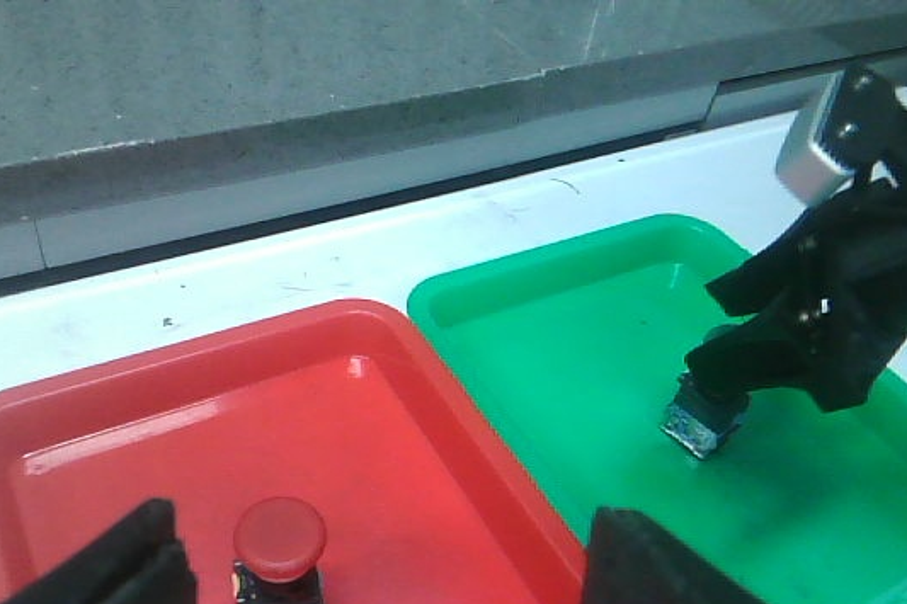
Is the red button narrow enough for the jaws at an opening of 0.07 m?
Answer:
Yes
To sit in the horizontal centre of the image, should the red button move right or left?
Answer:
Right
